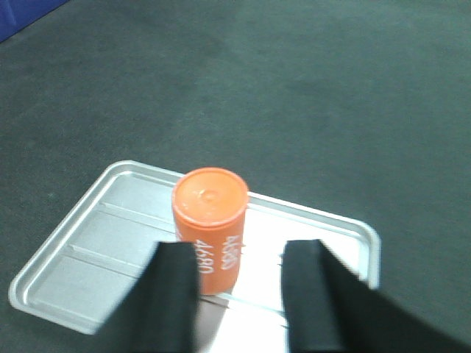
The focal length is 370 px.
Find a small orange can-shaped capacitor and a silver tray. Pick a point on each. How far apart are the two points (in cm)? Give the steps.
Small orange can-shaped capacitor: pixel (210, 198), depth: about 21.5 cm
Silver tray: pixel (90, 260), depth: about 27.0 cm
Offset across the image: about 10.4 cm
Depth offset = 27.0 - 21.5 = 5.5 cm
Straight-line distance = sqrt(offset across the image^2 + depth offset^2) = sqrt(10.4^2 + 5.5^2) = 11.8 cm
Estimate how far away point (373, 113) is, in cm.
41.8
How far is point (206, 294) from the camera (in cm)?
25.5
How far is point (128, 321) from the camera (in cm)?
7.8
